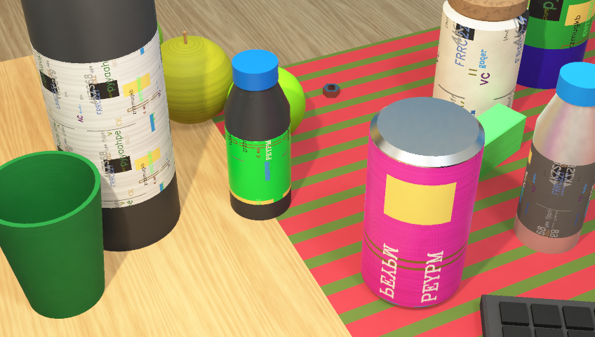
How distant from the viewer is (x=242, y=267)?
552 millimetres

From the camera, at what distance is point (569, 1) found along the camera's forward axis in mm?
666

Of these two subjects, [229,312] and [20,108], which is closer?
[229,312]

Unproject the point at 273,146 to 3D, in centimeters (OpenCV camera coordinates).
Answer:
(-1.6, -1.5, 55.0)

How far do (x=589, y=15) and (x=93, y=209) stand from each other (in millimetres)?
444

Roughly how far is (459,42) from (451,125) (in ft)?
0.56

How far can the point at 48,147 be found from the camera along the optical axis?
65.7 cm

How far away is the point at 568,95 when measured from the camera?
0.49 metres

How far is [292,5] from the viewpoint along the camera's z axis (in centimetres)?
224.7

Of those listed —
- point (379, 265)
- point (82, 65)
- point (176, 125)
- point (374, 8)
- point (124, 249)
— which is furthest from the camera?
point (374, 8)

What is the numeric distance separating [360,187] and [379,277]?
11.6 centimetres

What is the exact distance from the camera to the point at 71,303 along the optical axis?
1.673ft

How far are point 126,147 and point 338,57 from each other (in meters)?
0.30

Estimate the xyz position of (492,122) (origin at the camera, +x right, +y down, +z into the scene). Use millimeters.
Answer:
(148, -35, 625)

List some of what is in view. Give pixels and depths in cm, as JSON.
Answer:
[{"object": "bottle", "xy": [560, 166], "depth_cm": 51.6}, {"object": "nut", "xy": [331, 90], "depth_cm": 70.6}, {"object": "cup", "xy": [59, 245], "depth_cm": 47.1}]

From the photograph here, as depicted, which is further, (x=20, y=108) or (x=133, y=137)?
(x=20, y=108)

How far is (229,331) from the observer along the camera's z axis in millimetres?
510

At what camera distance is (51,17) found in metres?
0.45
